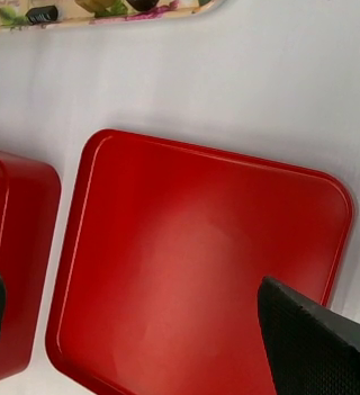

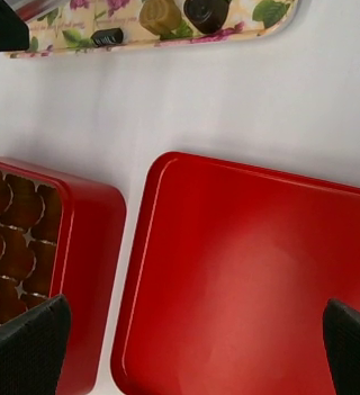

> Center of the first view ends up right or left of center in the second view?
Right.
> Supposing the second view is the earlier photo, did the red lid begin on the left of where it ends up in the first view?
No.
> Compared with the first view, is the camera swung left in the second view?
Yes.
